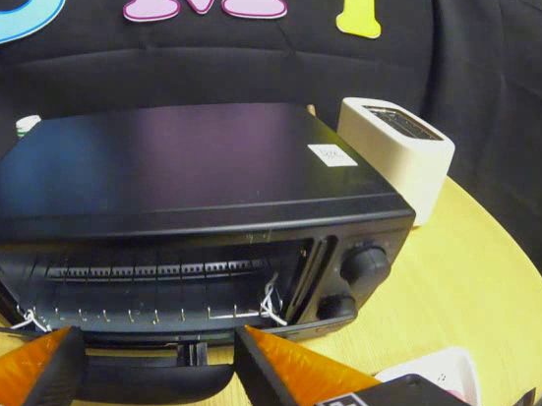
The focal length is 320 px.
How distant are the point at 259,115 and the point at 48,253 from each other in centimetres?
24.8

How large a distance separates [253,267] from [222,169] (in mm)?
139

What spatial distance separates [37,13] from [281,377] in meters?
0.727

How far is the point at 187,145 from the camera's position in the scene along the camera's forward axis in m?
0.249

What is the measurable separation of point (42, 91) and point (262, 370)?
2.281 ft

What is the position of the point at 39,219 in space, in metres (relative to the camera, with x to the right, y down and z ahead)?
(-0.135, 0.012, 0.155)

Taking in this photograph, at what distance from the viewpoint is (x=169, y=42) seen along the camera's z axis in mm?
572

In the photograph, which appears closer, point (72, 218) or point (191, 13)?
point (72, 218)

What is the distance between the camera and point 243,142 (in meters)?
0.264

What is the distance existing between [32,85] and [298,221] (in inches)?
25.30

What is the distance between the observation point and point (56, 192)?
7.07 inches

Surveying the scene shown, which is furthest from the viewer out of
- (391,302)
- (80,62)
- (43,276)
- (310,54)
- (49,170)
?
(310,54)

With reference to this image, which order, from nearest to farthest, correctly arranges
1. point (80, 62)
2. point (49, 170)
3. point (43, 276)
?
point (49, 170)
point (43, 276)
point (80, 62)

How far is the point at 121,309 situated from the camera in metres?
0.266

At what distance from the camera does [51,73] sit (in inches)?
19.41

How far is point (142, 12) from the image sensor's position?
50.6cm

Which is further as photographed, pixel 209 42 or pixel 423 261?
pixel 209 42

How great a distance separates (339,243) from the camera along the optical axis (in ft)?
0.686

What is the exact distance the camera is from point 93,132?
0.259 m

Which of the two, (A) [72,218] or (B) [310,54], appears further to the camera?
(B) [310,54]

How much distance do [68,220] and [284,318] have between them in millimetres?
205

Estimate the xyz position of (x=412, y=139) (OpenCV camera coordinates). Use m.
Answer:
(0.205, -0.097, 0.413)

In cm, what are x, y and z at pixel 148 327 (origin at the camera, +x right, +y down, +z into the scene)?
(-10.4, 13.2, 25.8)
